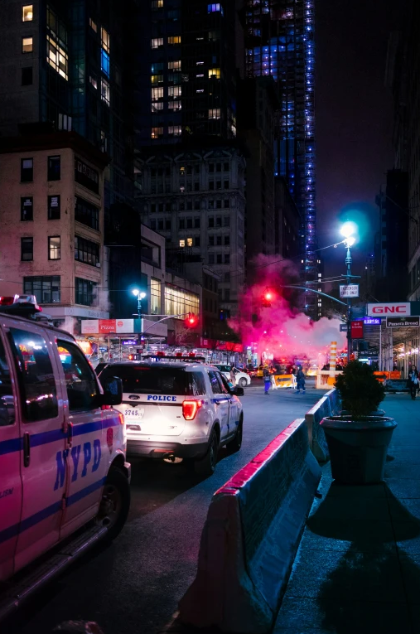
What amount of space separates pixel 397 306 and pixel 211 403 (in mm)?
29560

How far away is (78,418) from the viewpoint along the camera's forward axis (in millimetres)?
5370

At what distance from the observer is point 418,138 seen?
59163mm

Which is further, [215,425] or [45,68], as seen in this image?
[45,68]

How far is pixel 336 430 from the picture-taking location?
8.78 metres

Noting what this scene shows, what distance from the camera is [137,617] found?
15.0 ft

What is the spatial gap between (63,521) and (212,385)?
7.02 meters

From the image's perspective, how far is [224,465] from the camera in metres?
11.5

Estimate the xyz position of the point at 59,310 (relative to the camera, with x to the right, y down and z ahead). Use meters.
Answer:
(-11.81, -0.52, 49.60)

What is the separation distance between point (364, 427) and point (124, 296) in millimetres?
52209

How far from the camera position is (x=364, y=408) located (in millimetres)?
9651

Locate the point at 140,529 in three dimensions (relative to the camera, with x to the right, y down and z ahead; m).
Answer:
(-0.77, 2.35, 6.98)

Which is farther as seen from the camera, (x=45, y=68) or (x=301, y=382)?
(x=45, y=68)

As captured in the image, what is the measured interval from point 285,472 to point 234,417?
6.32 m

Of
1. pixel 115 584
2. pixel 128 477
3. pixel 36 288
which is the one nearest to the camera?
pixel 115 584

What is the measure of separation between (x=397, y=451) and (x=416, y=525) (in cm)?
603

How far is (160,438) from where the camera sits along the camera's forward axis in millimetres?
9794

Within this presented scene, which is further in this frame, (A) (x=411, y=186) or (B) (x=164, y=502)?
(A) (x=411, y=186)

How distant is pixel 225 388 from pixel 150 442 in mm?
3473

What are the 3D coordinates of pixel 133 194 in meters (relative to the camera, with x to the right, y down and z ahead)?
(-8.31, -13.36, 68.97)

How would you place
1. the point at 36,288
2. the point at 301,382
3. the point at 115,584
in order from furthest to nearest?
the point at 36,288 → the point at 301,382 → the point at 115,584

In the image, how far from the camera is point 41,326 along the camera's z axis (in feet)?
16.5

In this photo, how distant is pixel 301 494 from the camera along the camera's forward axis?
23.4 feet
